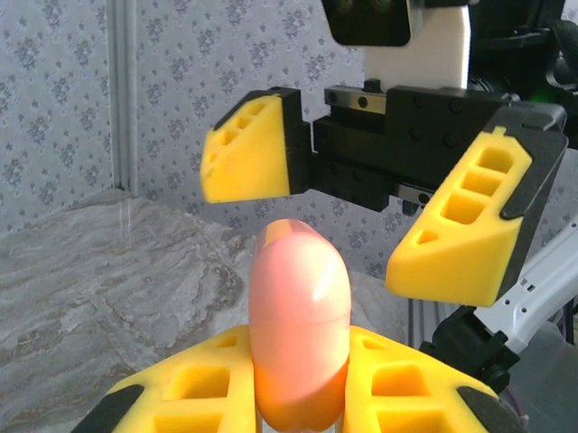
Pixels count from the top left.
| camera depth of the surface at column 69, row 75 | 67.3 cm |
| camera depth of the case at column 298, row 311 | 6.5 cm |
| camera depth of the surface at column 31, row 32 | 58.2 cm |
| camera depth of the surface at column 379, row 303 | 66.0 cm |
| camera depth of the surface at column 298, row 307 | 6.5 cm |
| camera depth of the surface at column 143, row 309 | 53.4 cm |
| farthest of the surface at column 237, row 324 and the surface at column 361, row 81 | the surface at column 361, row 81 |
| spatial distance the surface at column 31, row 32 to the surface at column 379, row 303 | 76.3 cm |
